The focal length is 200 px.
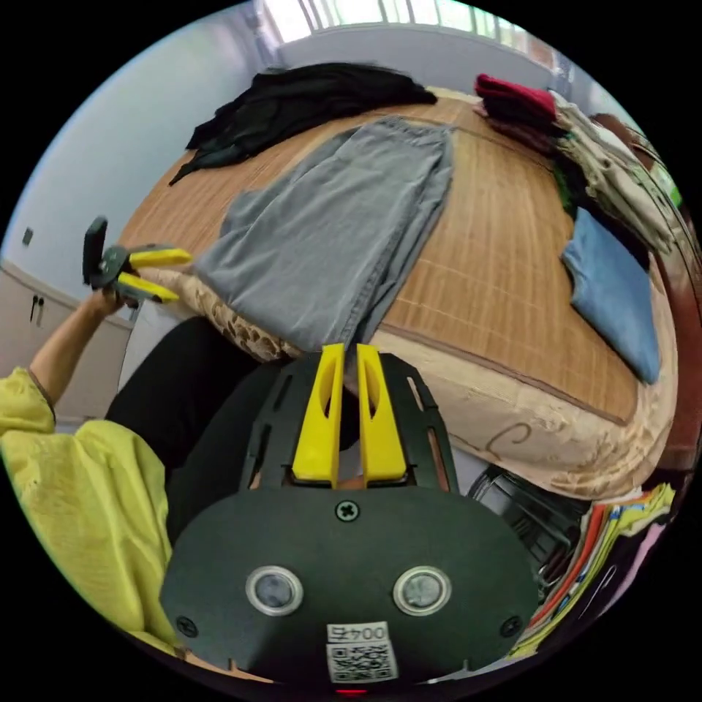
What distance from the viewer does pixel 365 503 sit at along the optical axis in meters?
0.046

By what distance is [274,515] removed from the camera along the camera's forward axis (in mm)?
43

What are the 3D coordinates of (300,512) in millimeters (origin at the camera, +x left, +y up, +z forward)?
(13, -41, 44)

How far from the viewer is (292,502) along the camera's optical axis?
4.6 centimetres

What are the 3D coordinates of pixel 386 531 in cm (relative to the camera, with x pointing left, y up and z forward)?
(-0.9, -4.4, 4.0)

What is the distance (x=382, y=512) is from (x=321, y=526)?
0.053 ft

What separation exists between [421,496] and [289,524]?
1.43 inches

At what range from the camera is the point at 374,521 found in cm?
4.2

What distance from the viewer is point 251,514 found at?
0.042 m

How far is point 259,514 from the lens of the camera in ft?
0.139

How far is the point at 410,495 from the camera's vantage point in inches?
1.86

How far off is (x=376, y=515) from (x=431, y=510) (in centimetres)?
1.5

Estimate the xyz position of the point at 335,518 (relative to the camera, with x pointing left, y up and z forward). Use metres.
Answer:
(0.004, -0.042, 0.043)

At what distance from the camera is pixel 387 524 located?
4.1 centimetres

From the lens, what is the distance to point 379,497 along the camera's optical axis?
0.047 m
